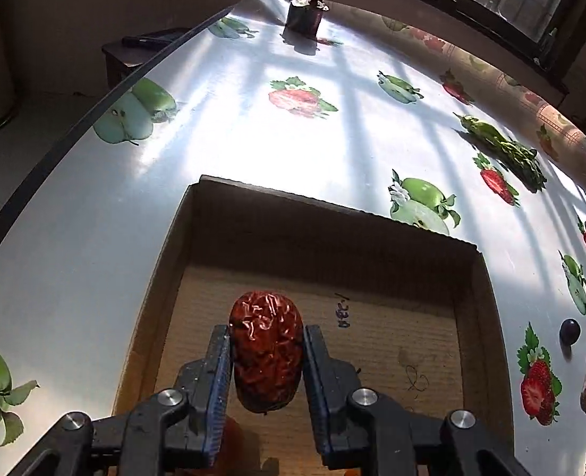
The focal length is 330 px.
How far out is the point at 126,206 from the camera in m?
0.196

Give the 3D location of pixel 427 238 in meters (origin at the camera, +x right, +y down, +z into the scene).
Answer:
(0.090, 0.000, 0.205)

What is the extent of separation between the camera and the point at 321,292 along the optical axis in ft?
0.645

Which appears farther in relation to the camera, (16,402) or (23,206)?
(23,206)

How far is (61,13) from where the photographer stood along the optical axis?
925 millimetres

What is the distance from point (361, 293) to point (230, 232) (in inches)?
3.57

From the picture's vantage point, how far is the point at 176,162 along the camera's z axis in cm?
23.2

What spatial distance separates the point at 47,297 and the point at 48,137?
1507mm

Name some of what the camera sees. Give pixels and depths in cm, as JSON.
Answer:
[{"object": "cardboard tray", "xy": [476, 263], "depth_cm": 21.0}]

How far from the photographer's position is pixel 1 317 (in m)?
0.121

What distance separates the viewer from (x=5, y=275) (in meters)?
0.129

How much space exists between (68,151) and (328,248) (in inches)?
7.47

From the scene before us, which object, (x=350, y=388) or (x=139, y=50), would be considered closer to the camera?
(x=350, y=388)

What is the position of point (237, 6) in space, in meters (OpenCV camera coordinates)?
(-0.082, -0.378, 0.429)

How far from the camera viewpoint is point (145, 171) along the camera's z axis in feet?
0.714

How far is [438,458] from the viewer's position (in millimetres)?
63

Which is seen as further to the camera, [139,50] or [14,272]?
[139,50]

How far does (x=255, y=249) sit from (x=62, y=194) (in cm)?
13.2
